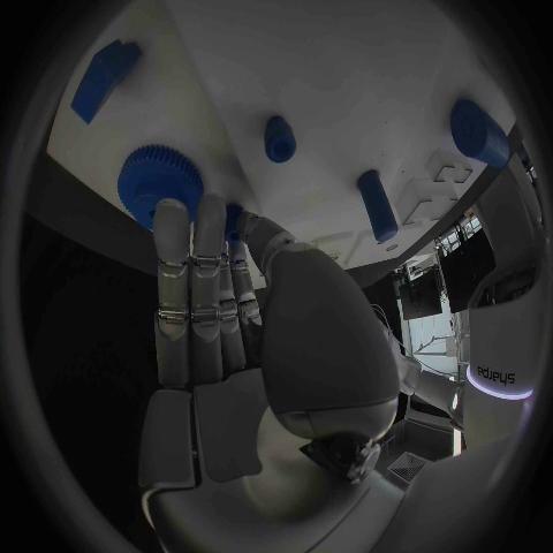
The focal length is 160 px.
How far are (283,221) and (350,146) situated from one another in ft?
0.24

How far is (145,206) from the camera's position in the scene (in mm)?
74

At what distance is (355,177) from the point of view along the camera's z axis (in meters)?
0.09

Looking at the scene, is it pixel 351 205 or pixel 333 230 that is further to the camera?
pixel 333 230

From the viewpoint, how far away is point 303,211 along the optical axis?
120mm

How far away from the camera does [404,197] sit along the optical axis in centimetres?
11.9

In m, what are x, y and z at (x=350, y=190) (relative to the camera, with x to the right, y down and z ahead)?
(0.058, -0.050, 0.100)

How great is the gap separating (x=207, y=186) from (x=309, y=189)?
0.235 ft

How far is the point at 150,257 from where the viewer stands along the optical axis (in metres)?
0.17

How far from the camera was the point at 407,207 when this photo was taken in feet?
0.39

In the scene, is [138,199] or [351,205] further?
[351,205]

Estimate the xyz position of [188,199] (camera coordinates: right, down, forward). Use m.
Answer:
(-0.056, -0.040, 0.090)

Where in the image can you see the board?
[347,70]

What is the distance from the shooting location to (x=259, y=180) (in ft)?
0.29

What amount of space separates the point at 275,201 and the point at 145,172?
0.09 metres

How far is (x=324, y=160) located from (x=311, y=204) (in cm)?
3.6

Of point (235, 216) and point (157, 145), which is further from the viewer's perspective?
point (235, 216)

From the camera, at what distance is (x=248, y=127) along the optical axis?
0.189 feet

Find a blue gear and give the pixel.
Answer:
(141, 172)
